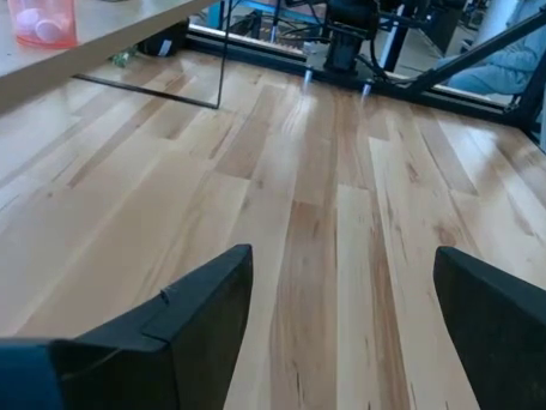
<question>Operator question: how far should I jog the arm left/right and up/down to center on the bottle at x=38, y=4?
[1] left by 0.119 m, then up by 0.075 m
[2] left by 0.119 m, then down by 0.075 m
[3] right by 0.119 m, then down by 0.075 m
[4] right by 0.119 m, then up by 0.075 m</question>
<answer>1</answer>
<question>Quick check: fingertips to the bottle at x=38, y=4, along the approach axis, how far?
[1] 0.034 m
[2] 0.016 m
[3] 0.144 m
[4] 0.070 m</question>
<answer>4</answer>
